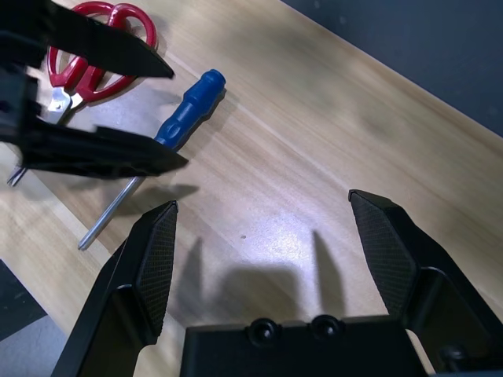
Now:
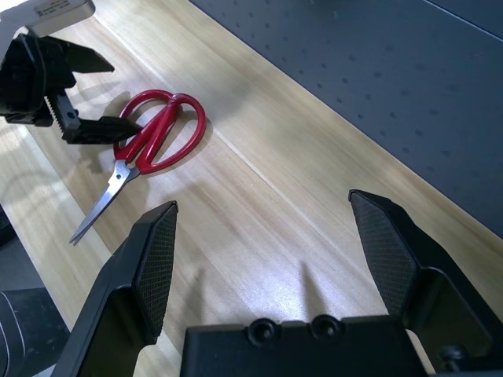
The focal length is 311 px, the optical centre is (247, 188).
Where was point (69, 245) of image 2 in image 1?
[7, 192]
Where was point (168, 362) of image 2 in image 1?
hidden
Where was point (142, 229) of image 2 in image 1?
on the gripper
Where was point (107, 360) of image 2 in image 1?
on the gripper
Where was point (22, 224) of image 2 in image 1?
out of view
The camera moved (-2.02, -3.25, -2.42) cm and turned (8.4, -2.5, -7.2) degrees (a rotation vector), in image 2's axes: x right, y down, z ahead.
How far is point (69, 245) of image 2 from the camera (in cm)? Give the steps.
Same point in image 1: (7, 192)
Lens distortion: small
With the camera's turn undone = (7, 192) rotated by (-8.4, 2.5, 7.2) degrees = (25, 208)
Disparity in x = 25 - 69 = -44 px
Pixels from centre = 25 - 247 = -222 px
Depth = (focal length * move right - pixels from centre * move ahead) / disparity = (311 * (-2.02) - (-222) * (-2.42)) / (-44) = (-628.22 - 537.24) / (-44) = -1165.46 / (-44) = 26.5 cm
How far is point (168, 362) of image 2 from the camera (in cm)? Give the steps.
Same point in image 1: hidden, so can't triangulate
Depth by eye ~ 22.3 cm
